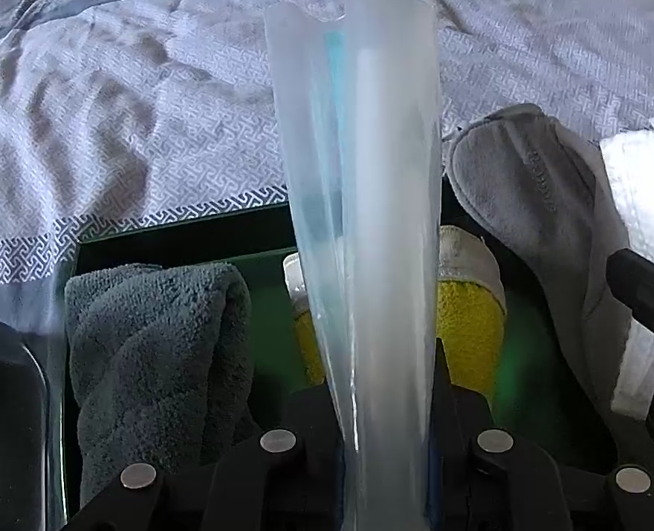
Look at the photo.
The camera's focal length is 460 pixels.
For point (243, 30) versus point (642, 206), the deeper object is point (243, 30).
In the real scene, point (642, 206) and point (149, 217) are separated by 8.7 inches, point to point.
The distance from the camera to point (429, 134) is 4.5 inches.
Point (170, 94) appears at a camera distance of 11.3 inches.
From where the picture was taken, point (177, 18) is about 13.9 inches away.
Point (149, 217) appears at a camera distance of 9.2 inches.
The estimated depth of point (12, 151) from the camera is 10.4 inches.
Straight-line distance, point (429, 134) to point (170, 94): 9.1 inches.
